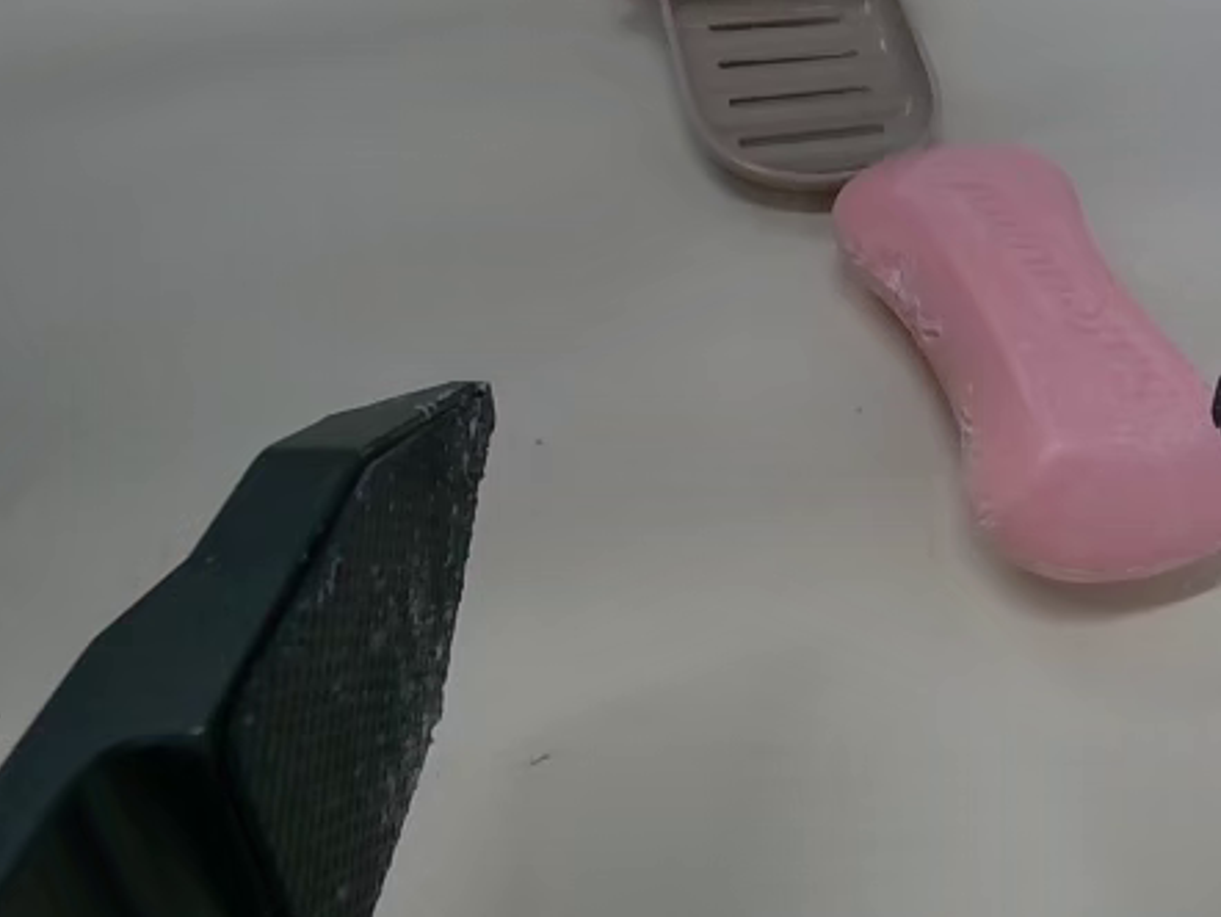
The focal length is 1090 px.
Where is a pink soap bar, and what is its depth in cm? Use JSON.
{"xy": [1098, 468], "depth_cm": 16.4}
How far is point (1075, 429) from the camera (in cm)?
16.5
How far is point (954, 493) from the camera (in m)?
0.192
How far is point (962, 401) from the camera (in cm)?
18.2
